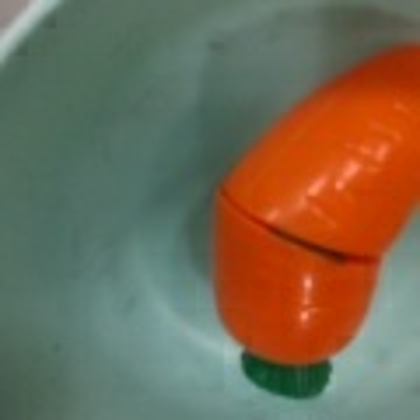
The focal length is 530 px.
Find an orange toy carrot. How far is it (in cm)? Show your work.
Location: (306, 222)
Edges: (236, 171), (390, 238)
Span in pixels = √((390 - 236)² + (238 - 171)²) = 168 px
True span ≈ 3.0 cm
Depth = focal length · true span / span in pixels = 530 · 3.0 / 168 = 9.5 cm
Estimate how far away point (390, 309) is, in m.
0.136
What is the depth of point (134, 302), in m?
0.130
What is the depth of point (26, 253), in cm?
10.5
